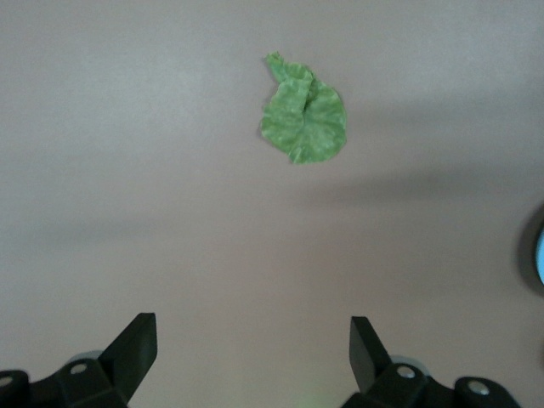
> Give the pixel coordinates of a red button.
not found
> What is the depth value of the lettuce? Say it as you would aloud.
forty-three centimetres
